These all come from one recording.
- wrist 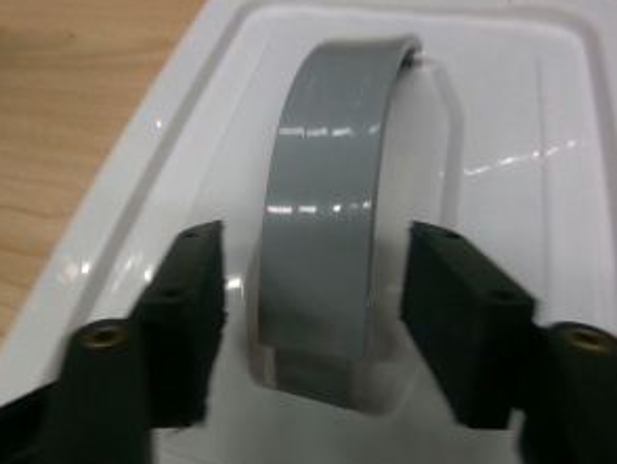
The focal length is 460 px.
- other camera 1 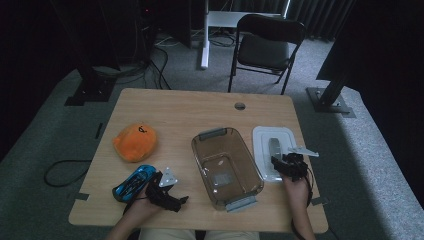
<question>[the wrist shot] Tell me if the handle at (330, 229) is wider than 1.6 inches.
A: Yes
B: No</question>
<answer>B</answer>
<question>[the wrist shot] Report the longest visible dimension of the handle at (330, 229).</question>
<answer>4 inches</answer>
